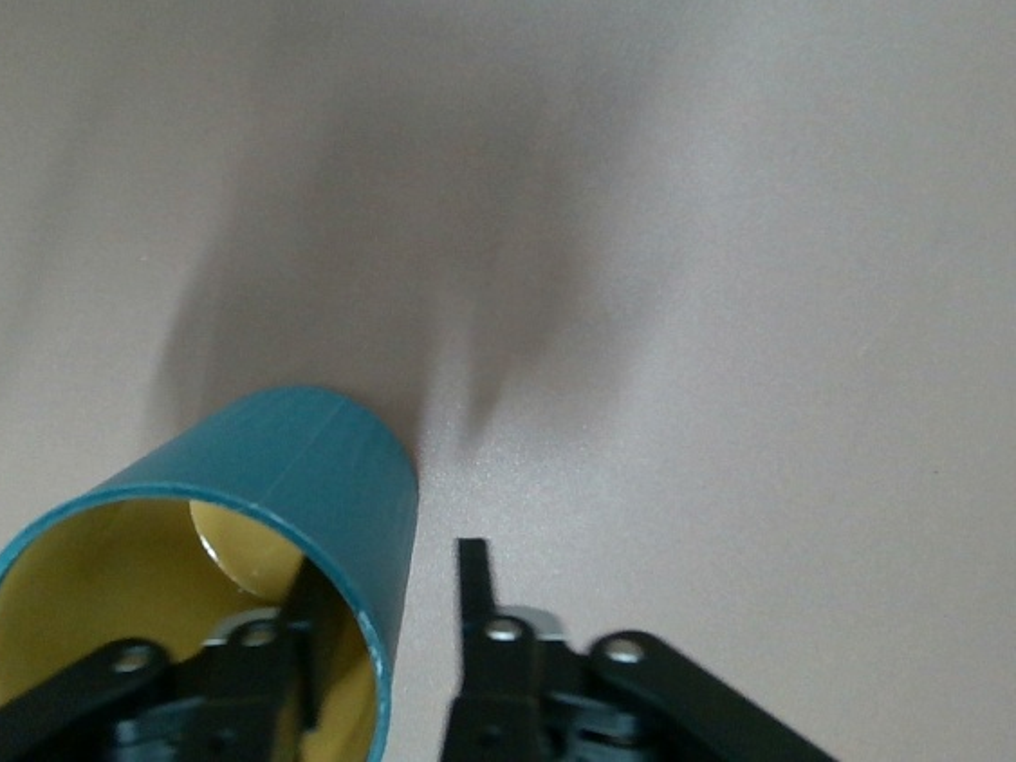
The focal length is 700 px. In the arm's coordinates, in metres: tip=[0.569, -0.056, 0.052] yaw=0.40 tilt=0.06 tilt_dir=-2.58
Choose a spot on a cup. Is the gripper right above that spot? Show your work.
Cup: at (224, 571)
Going straight down, the gripper lands at: (396, 585)
Error right in the image ~ -0.058 m
Error up in the image ~ -0.018 m
Image right, in the arm's axes = (cos(yaw), sin(yaw)) = (cos(0.40), sin(0.40)) = (0.921, 0.389)
Image up, in the arm's axes = (-sin(yaw), cos(yaw)) = (-0.389, 0.921)
Move = error right * image right + error up * image up = -0.058 * (0.921, 0.389) + (-0.018) * (-0.389, 0.921) = (-0.046, -0.039) m
Goal = tip + move = (0.569, -0.056) + (-0.046, -0.039) = (0.523, -0.095) m
Distance to move = sqrt((-0.046)**2 + (-0.039)**2) = 0.060 m
Lined up (within 0.02 m)? 0.060 >= 0.02, so no
